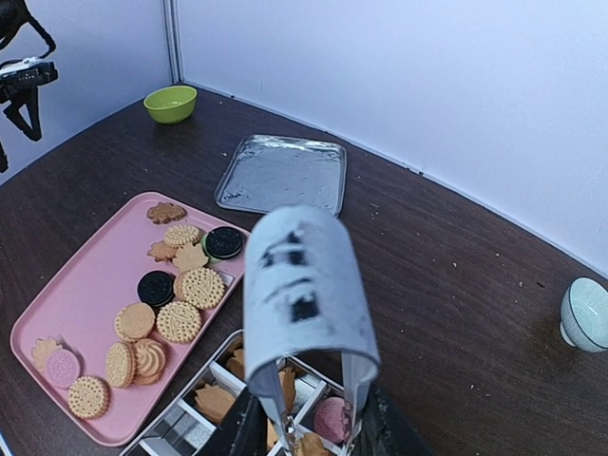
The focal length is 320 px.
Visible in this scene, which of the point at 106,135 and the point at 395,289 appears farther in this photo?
the point at 106,135

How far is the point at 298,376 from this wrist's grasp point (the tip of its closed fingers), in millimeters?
201

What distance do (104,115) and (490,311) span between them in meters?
0.90

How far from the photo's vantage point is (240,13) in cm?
57.6

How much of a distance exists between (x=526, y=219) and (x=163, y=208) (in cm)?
60.2

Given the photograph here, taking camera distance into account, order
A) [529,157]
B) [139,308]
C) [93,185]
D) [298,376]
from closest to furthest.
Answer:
[298,376], [139,308], [529,157], [93,185]

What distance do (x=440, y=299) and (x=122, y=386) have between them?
370mm

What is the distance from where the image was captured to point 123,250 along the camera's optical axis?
14.94 inches

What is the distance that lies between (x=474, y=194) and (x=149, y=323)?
545mm

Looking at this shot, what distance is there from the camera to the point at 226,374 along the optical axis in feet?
0.81

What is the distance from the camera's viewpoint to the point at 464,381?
11.75 inches

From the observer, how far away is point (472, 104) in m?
0.44

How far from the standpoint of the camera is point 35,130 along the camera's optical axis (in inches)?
13.00

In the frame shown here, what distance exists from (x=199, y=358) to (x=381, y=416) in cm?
28.0

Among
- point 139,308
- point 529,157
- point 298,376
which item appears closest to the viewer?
point 298,376

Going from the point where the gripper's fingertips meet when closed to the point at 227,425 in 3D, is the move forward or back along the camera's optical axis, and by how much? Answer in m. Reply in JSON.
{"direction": "back", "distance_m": 0.025}

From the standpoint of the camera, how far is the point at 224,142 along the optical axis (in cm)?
56.9

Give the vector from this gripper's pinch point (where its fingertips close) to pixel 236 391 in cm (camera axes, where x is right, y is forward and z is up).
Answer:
(-6.5, 15.9, -9.0)

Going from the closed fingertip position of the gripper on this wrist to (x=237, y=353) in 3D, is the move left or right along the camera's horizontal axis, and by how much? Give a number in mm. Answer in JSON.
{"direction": "left", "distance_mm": 68}

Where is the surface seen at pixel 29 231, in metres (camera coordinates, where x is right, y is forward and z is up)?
(-0.452, 0.385, -0.009)

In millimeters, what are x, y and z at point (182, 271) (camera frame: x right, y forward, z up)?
(-147, 355, -53)

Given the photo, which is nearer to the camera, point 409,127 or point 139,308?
point 139,308

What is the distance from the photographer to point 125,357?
25.8cm

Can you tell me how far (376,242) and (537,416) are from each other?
1.025 feet

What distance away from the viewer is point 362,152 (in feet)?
1.89

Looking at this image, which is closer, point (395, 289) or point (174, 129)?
point (395, 289)

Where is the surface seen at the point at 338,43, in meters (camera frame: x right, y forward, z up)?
(0.053, 0.511, 0.325)
